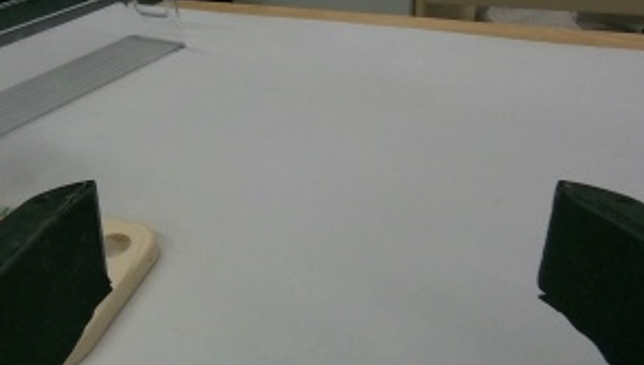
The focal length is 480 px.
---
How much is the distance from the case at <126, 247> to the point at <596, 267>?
20.3 cm
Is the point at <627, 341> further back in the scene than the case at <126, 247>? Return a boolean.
False
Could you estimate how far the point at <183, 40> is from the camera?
48.2 cm
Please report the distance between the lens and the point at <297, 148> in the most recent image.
30.4 cm
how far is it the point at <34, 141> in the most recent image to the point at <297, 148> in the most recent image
20.4 cm
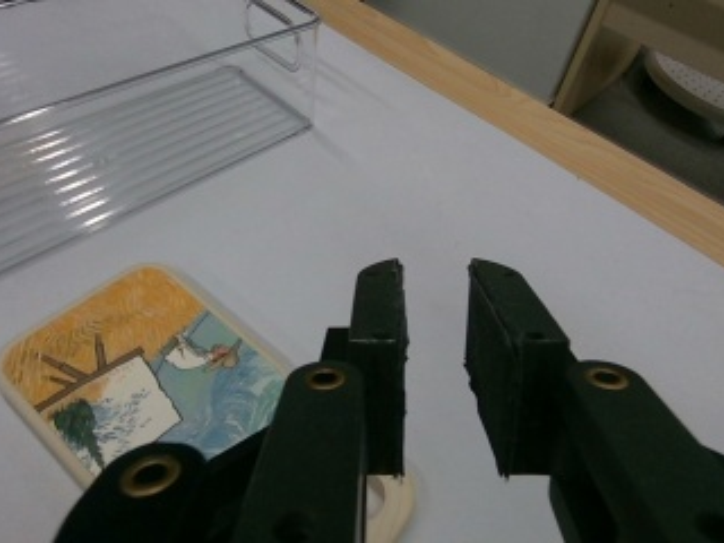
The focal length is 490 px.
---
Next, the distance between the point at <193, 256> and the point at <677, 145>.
171.2 cm
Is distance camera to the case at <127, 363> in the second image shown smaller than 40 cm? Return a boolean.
True
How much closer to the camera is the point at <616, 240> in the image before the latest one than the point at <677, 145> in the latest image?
143.1 cm
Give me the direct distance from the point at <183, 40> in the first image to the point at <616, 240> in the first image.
47.2 cm
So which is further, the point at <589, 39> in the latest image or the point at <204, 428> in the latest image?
The point at <589, 39> in the latest image
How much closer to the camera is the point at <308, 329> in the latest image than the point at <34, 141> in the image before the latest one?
10.0 cm
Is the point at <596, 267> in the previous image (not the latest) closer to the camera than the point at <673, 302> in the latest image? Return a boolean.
True
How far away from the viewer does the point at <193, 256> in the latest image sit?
26.0 cm
